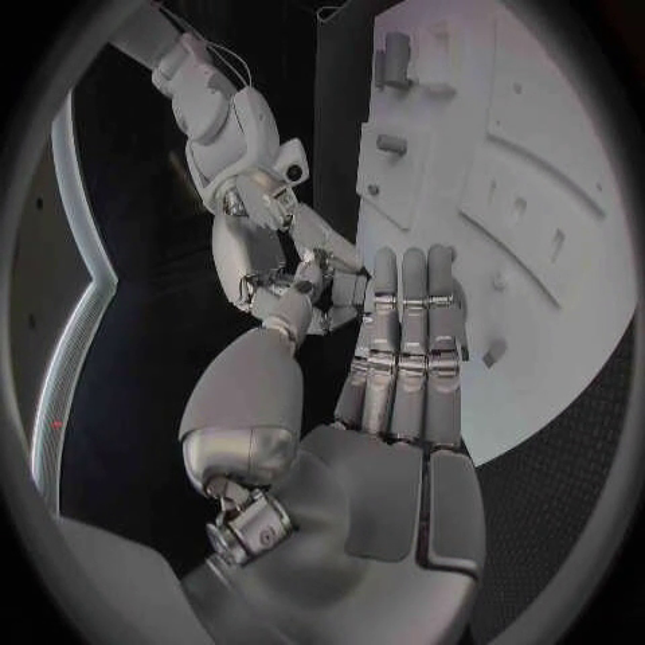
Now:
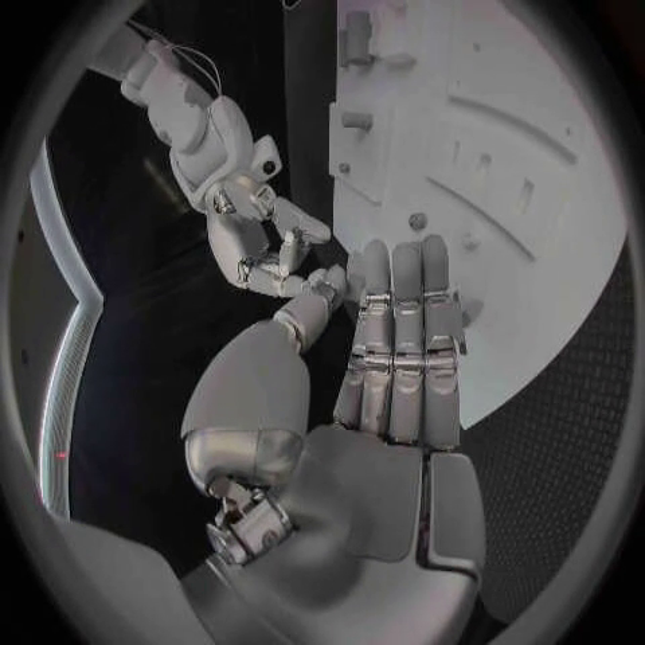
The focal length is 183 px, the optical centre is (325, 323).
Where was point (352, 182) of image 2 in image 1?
[380, 205]
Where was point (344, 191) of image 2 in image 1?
[371, 213]
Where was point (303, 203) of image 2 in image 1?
[324, 218]
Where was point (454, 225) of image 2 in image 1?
[484, 263]
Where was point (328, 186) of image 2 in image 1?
[355, 205]
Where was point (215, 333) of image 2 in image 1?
[225, 335]
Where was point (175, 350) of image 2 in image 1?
[183, 344]
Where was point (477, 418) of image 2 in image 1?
[489, 457]
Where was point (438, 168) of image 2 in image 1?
[472, 204]
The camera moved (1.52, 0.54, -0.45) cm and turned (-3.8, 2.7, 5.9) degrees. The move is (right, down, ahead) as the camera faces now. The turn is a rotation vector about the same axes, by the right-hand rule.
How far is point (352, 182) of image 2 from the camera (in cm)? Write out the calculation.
In image 1: (380, 205)
Lens distortion: too large to triangulate
Depth ≈ 24.0 cm
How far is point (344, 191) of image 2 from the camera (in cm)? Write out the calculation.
In image 1: (371, 213)
Lens distortion: too large to triangulate
Depth ≈ 29.1 cm
